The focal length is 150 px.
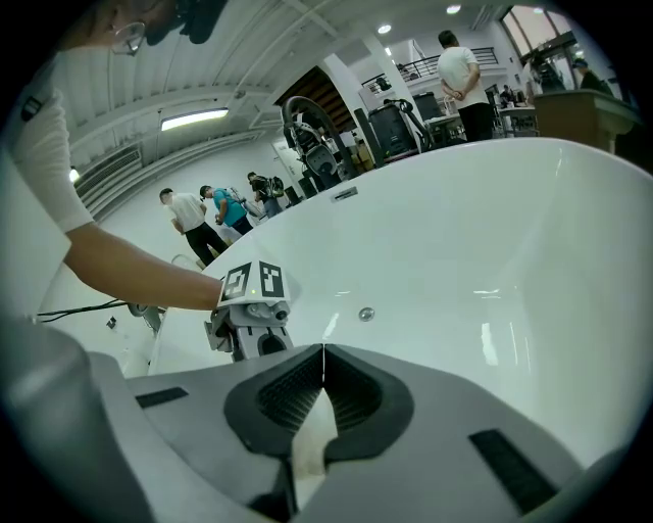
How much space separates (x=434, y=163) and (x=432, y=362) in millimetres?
538

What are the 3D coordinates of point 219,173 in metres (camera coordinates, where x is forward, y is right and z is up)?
(2.655, -2.336, 2.024)

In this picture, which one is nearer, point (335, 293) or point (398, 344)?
point (398, 344)

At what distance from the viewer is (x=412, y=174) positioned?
359 millimetres

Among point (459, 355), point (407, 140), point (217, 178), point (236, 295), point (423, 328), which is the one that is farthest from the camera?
point (217, 178)

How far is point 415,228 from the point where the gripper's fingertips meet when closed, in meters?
0.453

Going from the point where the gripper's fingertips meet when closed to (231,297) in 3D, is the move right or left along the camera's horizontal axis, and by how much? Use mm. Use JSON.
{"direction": "left", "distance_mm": 119}

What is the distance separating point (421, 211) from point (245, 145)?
4.569 metres

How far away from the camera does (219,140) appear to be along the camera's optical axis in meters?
2.221

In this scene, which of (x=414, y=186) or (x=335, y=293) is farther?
(x=335, y=293)

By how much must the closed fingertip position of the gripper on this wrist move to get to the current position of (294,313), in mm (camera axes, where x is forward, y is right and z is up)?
(701, -173, -198)

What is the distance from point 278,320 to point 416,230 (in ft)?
1.461

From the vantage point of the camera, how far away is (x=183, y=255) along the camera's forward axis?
2133 mm

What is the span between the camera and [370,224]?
498 millimetres

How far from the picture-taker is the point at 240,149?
9.712 ft

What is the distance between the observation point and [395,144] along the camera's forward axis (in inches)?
85.05

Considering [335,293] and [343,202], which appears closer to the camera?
[343,202]

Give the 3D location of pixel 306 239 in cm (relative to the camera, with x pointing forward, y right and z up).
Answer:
(68.8, -9.5, 12.2)

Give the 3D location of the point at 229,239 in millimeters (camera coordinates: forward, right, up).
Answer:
(2237, -1593, 436)

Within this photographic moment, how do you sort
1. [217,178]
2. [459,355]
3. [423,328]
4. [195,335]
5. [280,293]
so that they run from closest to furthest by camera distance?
[280,293], [459,355], [423,328], [195,335], [217,178]

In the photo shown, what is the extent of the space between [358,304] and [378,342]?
0.629 feet

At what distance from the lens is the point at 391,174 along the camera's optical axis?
15.36 inches

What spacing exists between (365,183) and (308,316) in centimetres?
62.7

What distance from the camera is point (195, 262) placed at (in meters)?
2.299

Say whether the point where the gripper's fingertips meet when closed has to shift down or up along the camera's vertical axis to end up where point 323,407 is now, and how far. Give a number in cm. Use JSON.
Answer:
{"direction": "down", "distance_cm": 37.8}

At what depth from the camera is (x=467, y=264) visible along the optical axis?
1.246ft

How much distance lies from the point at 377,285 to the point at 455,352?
36.0 cm
